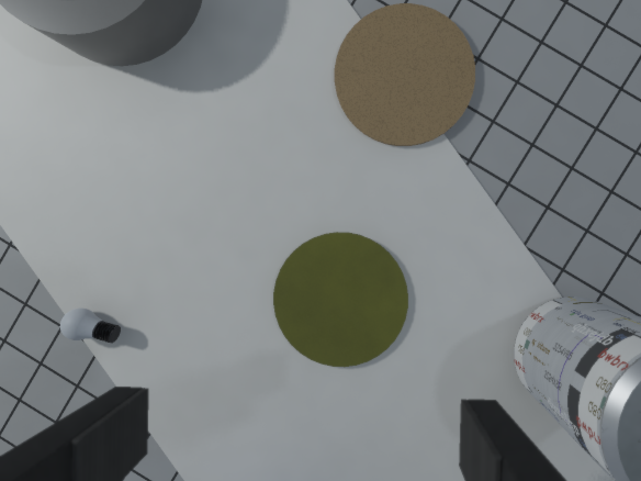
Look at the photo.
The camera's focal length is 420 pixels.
Viewed through the wrist-mounted camera, the coaster seen at (x=404, y=75) is displaced vertically from the gripper's boresight by 157 millimeters up.
Distance from the claw tips to the coaster seen at (x=340, y=299) is estimated at 152 millimeters.
Horizontally, the can is offset from the gripper to the right.
In the gripper's forward direction, the gap from the tips to the spot at (x=498, y=113) measures 155 millimeters.
Lining my fingers up with the bulb takes a sideways move of 157 millimeters to the left.
The can lies ahead of the gripper tips, along the gripper axis, by 48 millimeters.
From the viewpoint of this photo, the bulb is 270 millimeters away.
